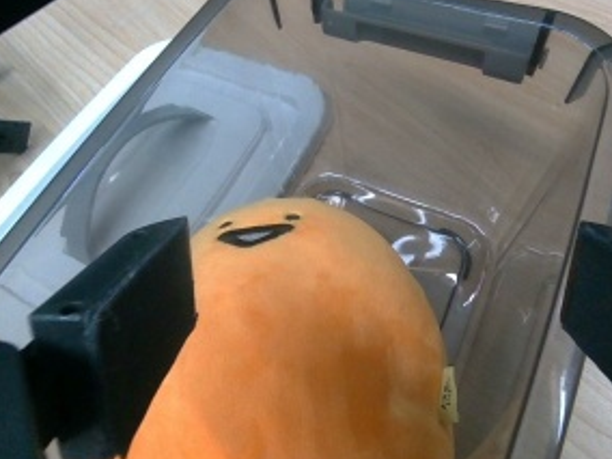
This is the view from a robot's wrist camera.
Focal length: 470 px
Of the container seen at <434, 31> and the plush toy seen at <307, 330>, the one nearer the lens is the plush toy.
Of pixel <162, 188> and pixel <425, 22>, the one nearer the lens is pixel <425, 22>.
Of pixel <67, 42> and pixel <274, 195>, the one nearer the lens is pixel <274, 195>.
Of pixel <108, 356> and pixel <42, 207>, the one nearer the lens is pixel <108, 356>.
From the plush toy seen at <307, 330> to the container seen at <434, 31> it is 13.2 centimeters.
